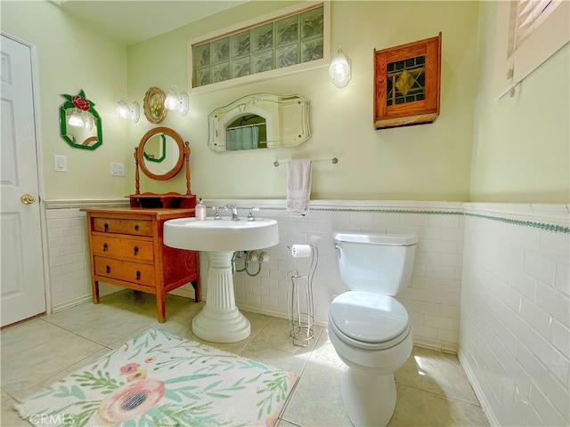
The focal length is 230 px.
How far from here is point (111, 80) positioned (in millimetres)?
2174

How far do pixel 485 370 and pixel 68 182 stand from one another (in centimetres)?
294

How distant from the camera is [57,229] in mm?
1841

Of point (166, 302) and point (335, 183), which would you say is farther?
point (166, 302)

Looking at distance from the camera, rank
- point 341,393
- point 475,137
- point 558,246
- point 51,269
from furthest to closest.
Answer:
1. point 51,269
2. point 475,137
3. point 341,393
4. point 558,246

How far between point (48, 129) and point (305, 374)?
2475mm

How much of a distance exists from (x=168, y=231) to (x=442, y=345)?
173 centimetres

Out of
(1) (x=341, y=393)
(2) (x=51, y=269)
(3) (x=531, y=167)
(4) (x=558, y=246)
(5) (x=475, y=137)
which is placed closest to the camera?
(4) (x=558, y=246)

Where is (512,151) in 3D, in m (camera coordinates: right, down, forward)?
(0.92, -0.25, 0.95)

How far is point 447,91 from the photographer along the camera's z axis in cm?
134

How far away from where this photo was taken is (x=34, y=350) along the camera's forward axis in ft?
4.53

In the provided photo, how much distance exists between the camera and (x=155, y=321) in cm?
171

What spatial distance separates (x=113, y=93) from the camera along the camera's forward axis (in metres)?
2.19

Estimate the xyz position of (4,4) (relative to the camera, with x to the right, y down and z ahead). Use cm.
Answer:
(-184, -138, 154)

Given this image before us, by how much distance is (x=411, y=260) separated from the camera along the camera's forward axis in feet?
4.13

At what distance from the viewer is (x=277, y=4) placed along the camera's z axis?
5.55 feet

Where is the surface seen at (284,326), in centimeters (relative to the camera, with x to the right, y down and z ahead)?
(0, 80, 166)

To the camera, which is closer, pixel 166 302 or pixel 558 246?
pixel 558 246

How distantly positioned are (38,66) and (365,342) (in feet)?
8.98

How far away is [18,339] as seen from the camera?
58.5 inches

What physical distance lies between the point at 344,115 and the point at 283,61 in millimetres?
624

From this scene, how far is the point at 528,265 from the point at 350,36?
1.56 metres

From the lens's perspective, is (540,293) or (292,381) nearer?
(540,293)
